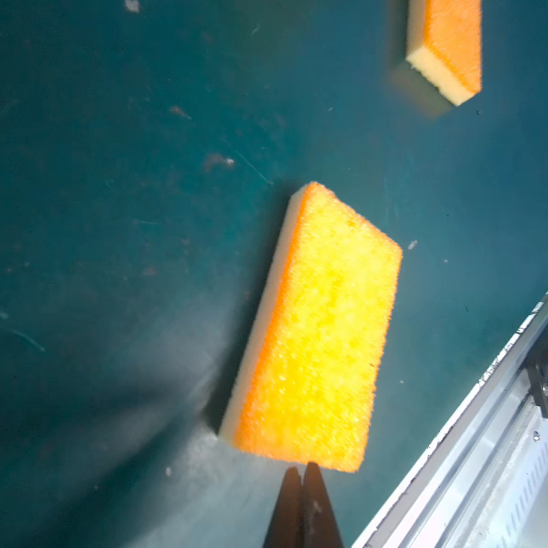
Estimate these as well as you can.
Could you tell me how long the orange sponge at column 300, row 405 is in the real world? 11.2 cm
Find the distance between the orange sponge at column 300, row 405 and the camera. 13.1 cm
